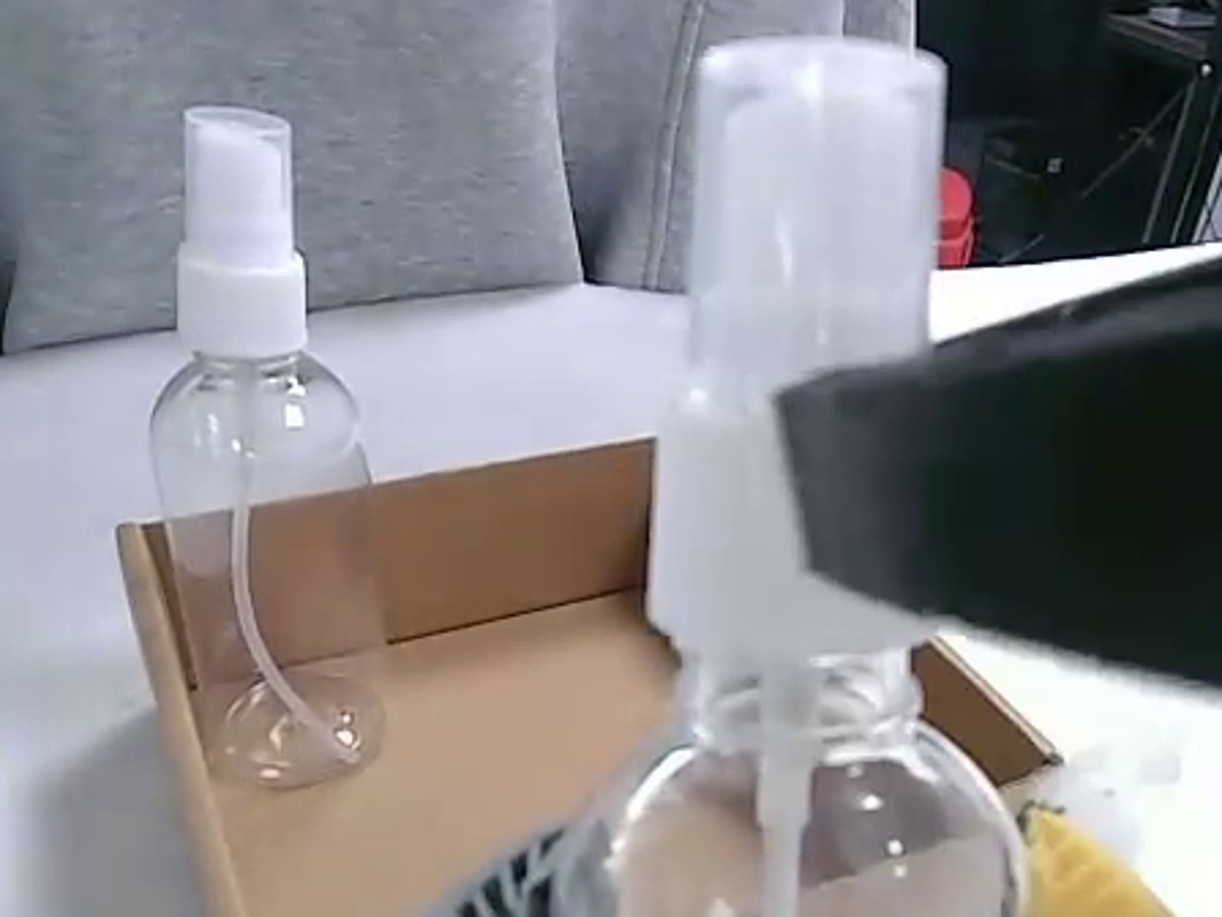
Operator: What is the length of the bottle located at 260,457 at its widest or tallest, whichever is longer (mm)? A rough figure will do.
Robot: 145 millimeters
Operator: How far does the camera sit from the bottle located at 260,457 (mm)? A rough figure will do.
Robot: 237 millimeters
Operator: Camera-to-cardboard box located at 525,667 range (mm)? A rough figure will do.
Robot: 327 millimeters
